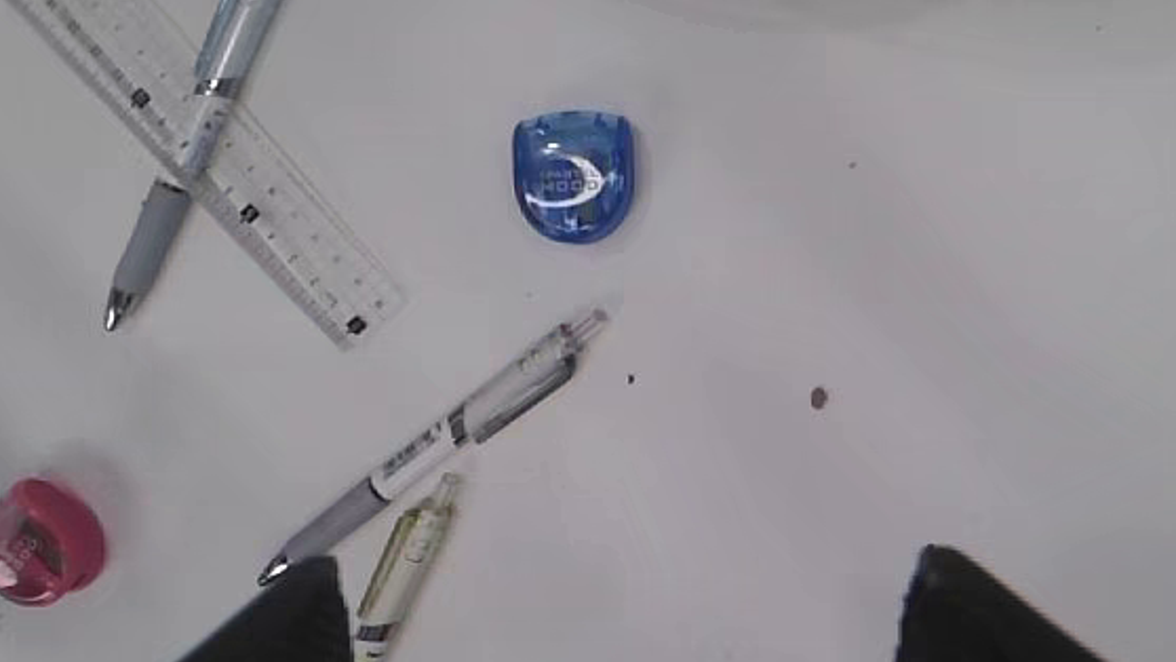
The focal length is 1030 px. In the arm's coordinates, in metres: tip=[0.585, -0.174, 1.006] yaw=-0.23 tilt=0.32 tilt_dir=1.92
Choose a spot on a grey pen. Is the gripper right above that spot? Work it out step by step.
Grey pen: pixel (546, 363)
Where the gripper would land: (725, 338)
Error right in the picture ≈ -0.057 m
Error up in the picture ≈ -0.008 m
Picture right, in the arm's axes = (cos(yaw), sin(yaw)) = (cos(-0.23), sin(-0.23)) = (0.974, -0.228)
Picture up, in the arm's axes = (-sin(yaw), cos(yaw)) = (0.228, 0.974)
Move = error right · picture right + error up · picture up = -0.057 · (0.974, -0.228) + (-0.008) · (0.228, 0.974) = (-0.057, 0.005) m
New position = tip + move = (0.585, -0.174) + (-0.057, 0.005) = (0.528, -0.169) m
Length of the move = √((-0.057)² + 0.005²) = 0.057 m
Lined up (within 0.02 m)? 0.057 ≥ 0.02, so no
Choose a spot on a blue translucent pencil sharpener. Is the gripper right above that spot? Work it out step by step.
Blue translucent pencil sharpener: pixel (570, 157)
Where the gripper would land: (725, 338)
Error right in the picture ≈ -0.047 m
Error up in the picture ≈ 0.057 m
Picture right, in the arm's axes = (cos(yaw), sin(yaw)) = (cos(-0.23), sin(-0.23)) = (0.974, -0.228)
Picture up, in the arm's axes = (-sin(yaw), cos(yaw)) = (0.228, 0.974)
Move = error right · picture right + error up · picture up = -0.047 · (0.974, -0.228) + 0.057 · (0.228, 0.974) = (-0.033, 0.066) m
New position = tip + move = (0.585, -0.174) + (-0.033, 0.066) = (0.552, -0.108) m
Length of the move = √((-0.033)² + 0.066²) = 0.074 m
Lined up (within 0.02 m)? 0.074 ≥ 0.02, so no
